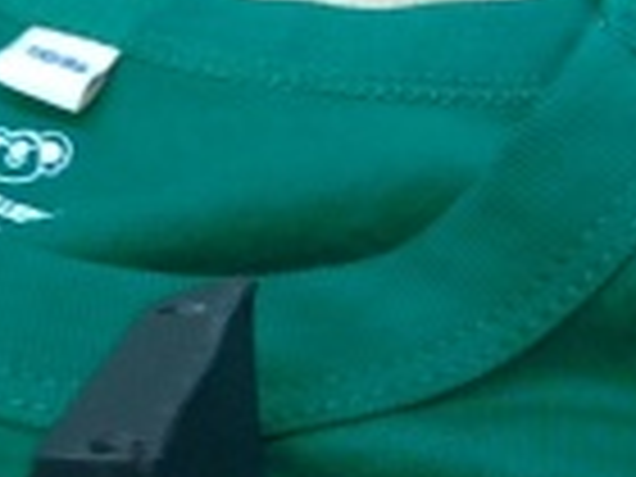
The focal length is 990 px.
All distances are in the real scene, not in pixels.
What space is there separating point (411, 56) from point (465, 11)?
0.042 ft

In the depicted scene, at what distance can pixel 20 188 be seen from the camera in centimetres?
12.5

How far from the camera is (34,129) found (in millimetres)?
132

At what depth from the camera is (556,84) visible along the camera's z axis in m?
0.119

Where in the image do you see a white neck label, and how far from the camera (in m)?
(47, 65), 0.138 m

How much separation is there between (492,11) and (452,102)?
19 millimetres

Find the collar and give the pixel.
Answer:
(429, 311)

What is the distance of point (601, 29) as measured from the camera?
12.4 centimetres

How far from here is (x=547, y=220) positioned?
10.7 cm

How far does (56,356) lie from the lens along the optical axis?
0.104m

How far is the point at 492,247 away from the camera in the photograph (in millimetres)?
106

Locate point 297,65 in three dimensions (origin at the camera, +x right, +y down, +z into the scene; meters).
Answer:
(-0.002, -0.023, 0.134)

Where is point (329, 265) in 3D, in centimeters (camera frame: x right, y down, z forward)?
(0.2, 0.3, 11.1)

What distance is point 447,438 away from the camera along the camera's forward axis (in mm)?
94

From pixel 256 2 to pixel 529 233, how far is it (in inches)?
2.38
